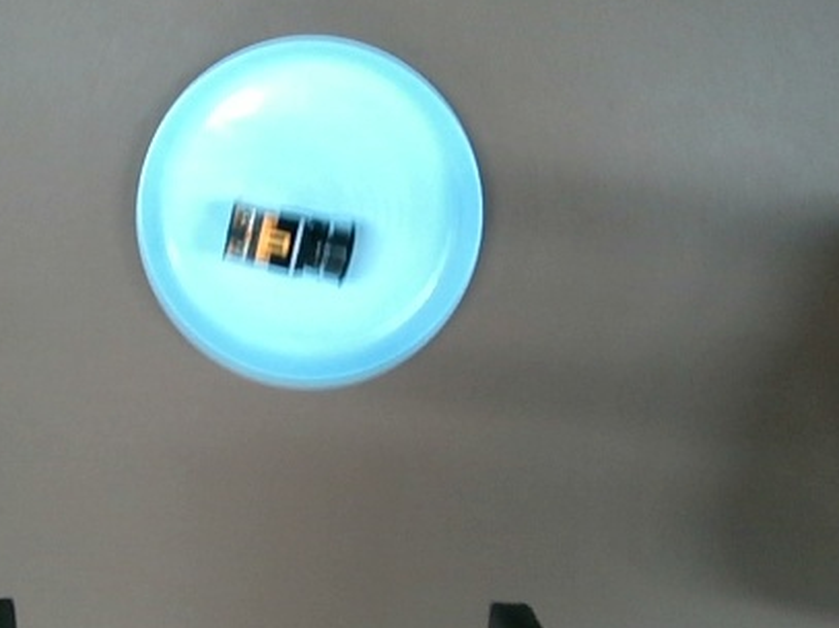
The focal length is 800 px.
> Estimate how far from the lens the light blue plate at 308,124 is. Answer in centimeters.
42.7 centimeters
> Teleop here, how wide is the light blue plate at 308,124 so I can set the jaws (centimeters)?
18.5 centimeters
